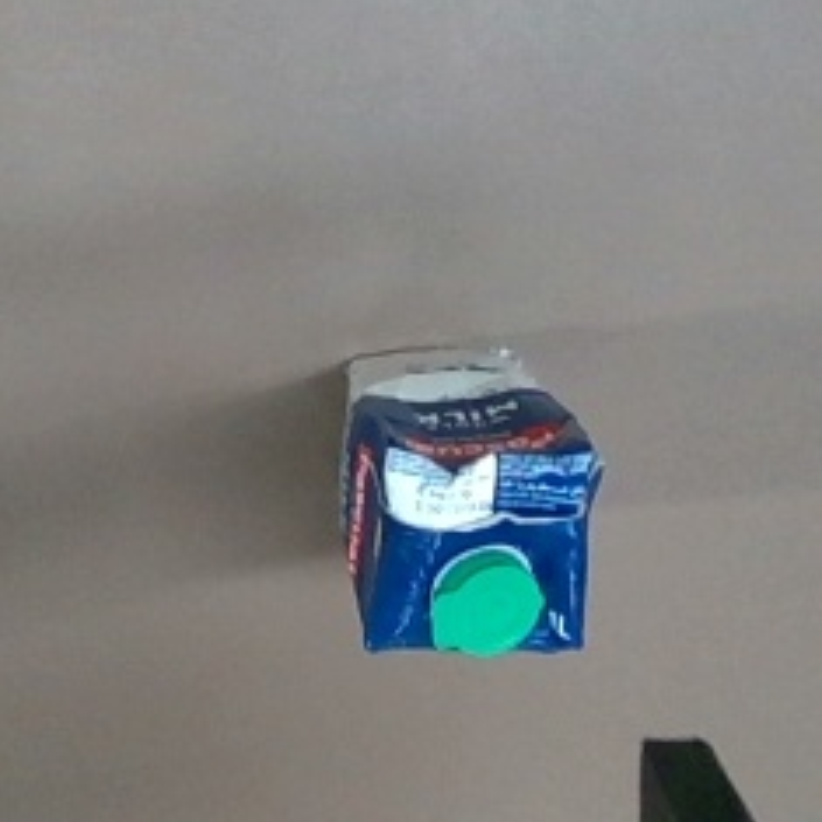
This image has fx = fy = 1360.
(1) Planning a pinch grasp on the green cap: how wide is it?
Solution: about 3.4 centimetres
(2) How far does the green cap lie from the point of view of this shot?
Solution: about 40.1 centimetres
